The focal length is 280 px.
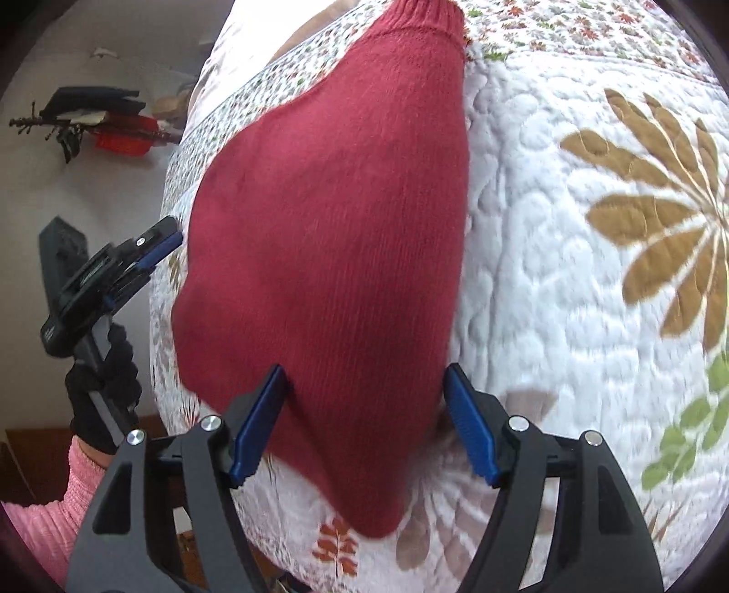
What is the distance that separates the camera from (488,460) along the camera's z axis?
0.065 meters

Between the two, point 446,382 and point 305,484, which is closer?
point 446,382

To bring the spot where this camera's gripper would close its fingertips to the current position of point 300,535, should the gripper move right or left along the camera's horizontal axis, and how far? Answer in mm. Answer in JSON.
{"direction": "left", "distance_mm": 71}

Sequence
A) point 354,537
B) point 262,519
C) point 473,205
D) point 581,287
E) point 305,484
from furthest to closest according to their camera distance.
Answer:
point 262,519 → point 305,484 → point 354,537 → point 473,205 → point 581,287

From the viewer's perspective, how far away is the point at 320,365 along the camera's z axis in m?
0.123

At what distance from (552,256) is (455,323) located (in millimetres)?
57

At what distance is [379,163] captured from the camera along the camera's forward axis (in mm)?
107

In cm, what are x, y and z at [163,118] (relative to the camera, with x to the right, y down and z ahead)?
(-146.0, -131.1, 129.6)

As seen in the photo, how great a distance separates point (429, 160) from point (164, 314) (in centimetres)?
55.5

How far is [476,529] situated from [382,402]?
0.107 m

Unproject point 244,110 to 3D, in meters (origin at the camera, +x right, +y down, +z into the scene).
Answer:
(-0.168, -0.262, 0.296)

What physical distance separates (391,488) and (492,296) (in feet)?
0.362

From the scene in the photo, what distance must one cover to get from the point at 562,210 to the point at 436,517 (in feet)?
0.593

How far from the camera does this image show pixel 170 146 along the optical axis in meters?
1.484

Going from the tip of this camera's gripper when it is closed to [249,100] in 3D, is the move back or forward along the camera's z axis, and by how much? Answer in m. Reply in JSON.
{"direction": "forward", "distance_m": 0.163}

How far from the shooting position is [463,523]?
4.67 inches

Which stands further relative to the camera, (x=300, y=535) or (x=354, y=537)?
(x=300, y=535)

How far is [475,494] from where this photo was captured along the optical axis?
11.7 centimetres

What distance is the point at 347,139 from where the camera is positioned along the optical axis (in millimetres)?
117

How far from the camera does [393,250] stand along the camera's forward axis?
107 mm

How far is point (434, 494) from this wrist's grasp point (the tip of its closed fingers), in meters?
0.086

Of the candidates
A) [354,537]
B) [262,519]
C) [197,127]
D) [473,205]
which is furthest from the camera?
[197,127]

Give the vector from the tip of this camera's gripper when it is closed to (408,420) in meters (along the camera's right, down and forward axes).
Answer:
(0.018, 0.017, -0.014)

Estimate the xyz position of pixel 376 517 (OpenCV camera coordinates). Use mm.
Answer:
(6, 125, 126)

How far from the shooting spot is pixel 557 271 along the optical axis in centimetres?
10.1

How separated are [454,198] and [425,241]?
2.4 cm

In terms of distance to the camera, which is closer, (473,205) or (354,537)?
(473,205)
